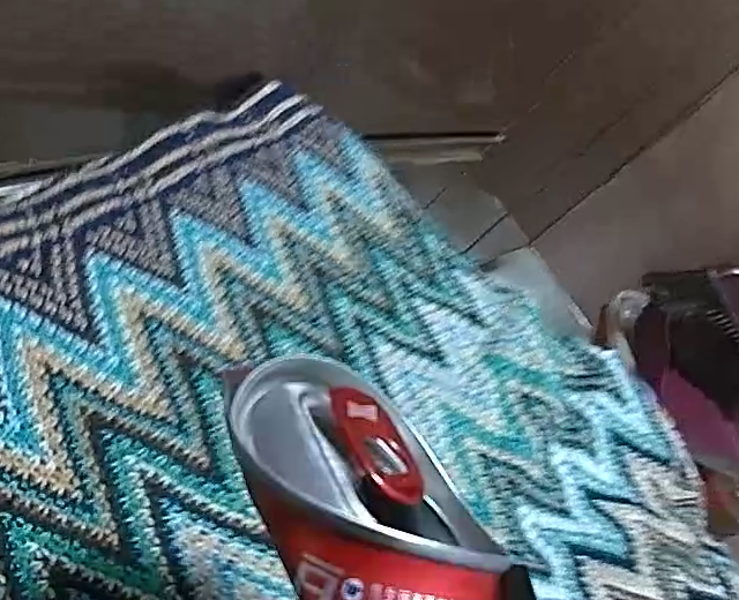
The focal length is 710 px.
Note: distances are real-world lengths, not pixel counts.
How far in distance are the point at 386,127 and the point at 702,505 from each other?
346 millimetres

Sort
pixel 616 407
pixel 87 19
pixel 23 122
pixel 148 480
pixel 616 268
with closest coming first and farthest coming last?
pixel 148 480, pixel 87 19, pixel 23 122, pixel 616 407, pixel 616 268

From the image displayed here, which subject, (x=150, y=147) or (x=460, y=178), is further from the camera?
(x=460, y=178)

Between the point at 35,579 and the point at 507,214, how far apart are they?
0.921 metres

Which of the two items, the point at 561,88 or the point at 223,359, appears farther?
the point at 561,88

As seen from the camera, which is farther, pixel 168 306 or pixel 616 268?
pixel 616 268

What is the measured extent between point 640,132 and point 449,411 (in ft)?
2.888

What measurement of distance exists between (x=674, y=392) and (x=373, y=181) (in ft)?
2.255

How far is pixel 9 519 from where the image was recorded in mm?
179

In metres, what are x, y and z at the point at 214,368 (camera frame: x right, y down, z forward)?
(-0.057, 0.024, 0.256)

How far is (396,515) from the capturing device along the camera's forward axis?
0.106m

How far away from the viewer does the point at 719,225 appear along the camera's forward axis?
1.102m

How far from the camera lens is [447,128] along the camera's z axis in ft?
1.956

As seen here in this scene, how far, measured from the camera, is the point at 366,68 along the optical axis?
0.431 meters

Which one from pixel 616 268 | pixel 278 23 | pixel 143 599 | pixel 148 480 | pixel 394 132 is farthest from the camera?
pixel 616 268

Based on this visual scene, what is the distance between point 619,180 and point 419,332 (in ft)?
3.247

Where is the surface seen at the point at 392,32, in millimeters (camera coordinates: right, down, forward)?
(11, -162, 408)

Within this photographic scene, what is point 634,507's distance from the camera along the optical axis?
0.342 metres

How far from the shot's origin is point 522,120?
0.689 m

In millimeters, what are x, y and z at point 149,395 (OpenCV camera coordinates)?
(-75, 31, 233)

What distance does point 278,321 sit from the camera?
0.288 metres

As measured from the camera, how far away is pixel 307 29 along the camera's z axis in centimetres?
35.8

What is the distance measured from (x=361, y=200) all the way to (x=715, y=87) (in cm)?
93.4
